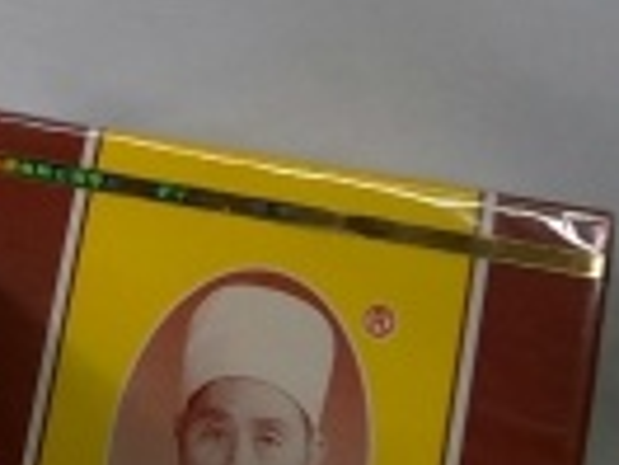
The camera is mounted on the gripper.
| the point at (35,180) distance from lens (cm) | 9.2 |
| closer: the point at (114,443) or the point at (189,110) | point at (114,443) |
| true distance the point at (227,44) to the point at (189,110) (cm) | 0.9 |
| camera-to-point at (316,307) distance (cm) | 9.2 |
| the point at (114,443) → the point at (35,180) length (cm) | 2.5 |
| viewer distance to the point at (227,44) (cm) | 11.7 |
